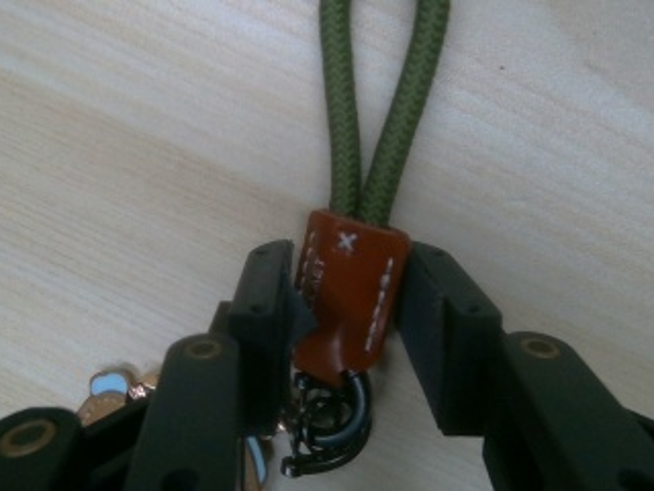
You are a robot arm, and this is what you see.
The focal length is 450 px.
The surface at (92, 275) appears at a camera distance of 12.2cm.
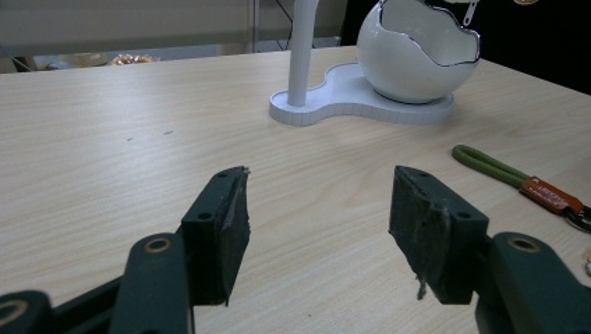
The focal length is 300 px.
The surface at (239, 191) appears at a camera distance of 8.9cm.
